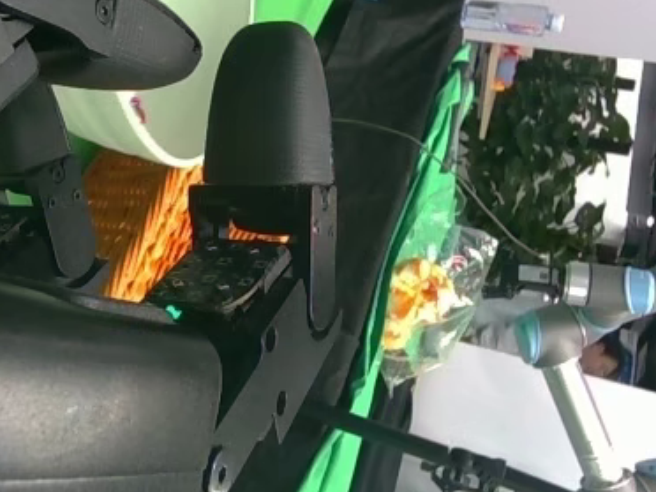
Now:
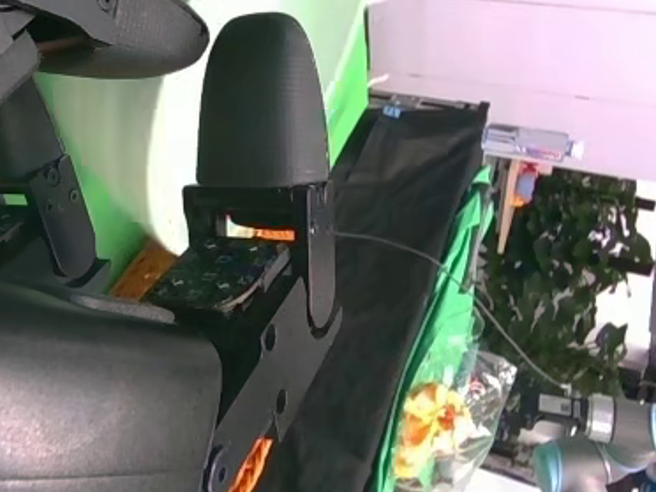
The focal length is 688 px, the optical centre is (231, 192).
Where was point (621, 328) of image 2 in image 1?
[599, 207]
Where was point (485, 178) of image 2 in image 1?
[465, 58]
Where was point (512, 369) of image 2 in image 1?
[493, 242]
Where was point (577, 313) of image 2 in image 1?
[557, 194]
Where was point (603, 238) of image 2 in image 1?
[583, 120]
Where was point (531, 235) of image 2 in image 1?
[512, 120]
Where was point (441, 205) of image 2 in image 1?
[421, 84]
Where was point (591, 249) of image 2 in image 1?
[571, 131]
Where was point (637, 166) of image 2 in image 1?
[618, 43]
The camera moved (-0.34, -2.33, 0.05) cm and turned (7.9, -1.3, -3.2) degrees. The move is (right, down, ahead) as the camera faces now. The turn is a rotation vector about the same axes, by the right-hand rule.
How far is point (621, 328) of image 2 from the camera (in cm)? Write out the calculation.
Match in image 1: (599, 207)
Lens distortion: small
With the camera's turn undone = (599, 207) rotated by (-7.9, 1.3, 3.2) degrees = (621, 325)
Parallax in y = 325 - 328 = -3 px, too small to triangulate
Depth by eye ≈ 363.7 cm
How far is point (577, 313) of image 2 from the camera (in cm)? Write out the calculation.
Match in image 1: (557, 194)
Lens distortion: small
With the camera's turn undone = (557, 194) rotated by (-7.9, 1.3, 3.2) degrees = (577, 309)
Parallax in y = 309 - 313 = -4 px, too small to triangulate
Depth by eye ≈ 373.3 cm
